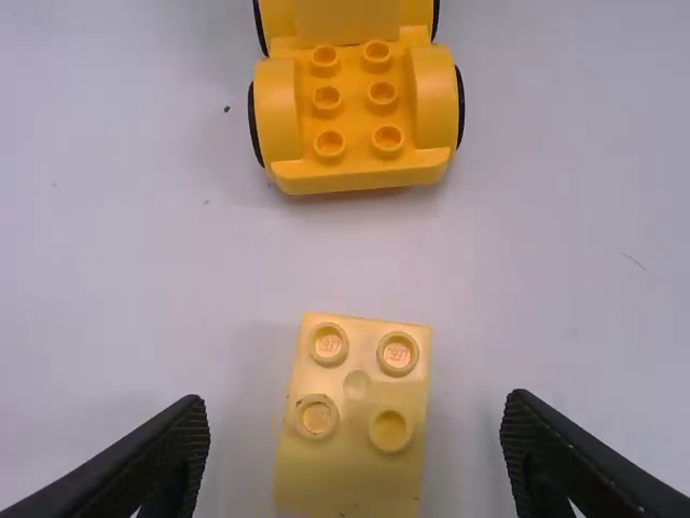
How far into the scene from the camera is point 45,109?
0.153m

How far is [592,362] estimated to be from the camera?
0.372 feet

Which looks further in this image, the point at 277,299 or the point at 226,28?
the point at 226,28

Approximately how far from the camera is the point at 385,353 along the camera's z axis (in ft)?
0.316

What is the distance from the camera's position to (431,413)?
110 millimetres

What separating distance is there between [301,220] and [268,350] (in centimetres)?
4.1

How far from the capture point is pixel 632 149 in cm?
13.7

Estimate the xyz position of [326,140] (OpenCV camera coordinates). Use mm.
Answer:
(-8, -34, 117)

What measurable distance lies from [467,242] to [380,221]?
2.7 cm

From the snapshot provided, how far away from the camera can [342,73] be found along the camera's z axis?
12.6 centimetres

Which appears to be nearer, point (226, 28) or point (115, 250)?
point (115, 250)

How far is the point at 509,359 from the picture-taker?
115 mm

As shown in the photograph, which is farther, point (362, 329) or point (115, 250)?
point (115, 250)

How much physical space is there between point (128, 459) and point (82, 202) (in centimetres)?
10.6

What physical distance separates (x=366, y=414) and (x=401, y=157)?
0.221ft

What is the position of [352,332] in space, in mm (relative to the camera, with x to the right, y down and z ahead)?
(-1, 16, 99)

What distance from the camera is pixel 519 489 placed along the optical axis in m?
0.069

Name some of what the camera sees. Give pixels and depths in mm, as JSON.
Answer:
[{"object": "light yellow block", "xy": [356, 416], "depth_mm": 92}]
